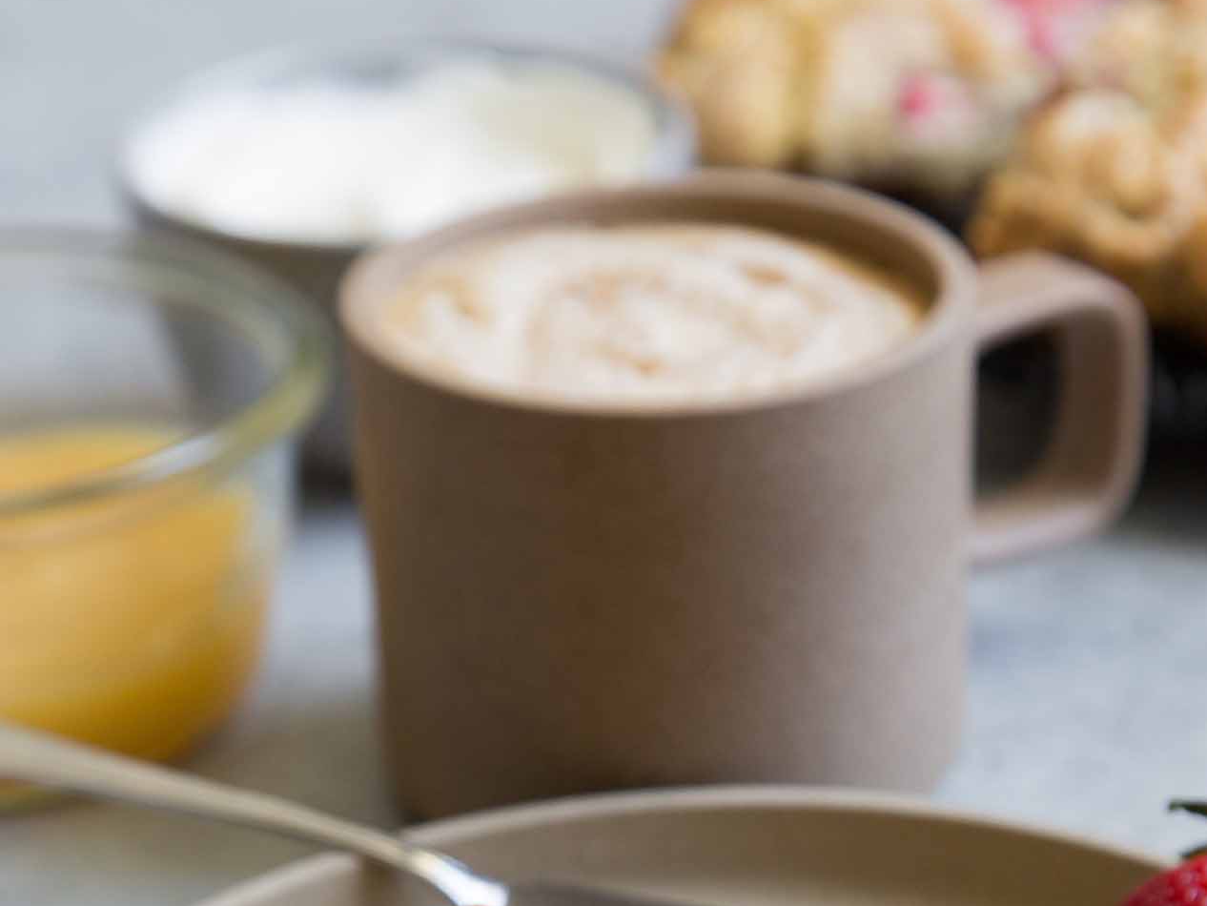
**Which one is closer to the lens, the tan ceramic mug or the glass bowl near [358, 75], in this image?**
The tan ceramic mug.

**Quick one: is the tan ceramic mug under 20 cm wide? (Y/N)**
Y.

**Judging by the image, how wide do you think the glass bowl near [358, 75] is (centimetres)?**
9.6 cm.

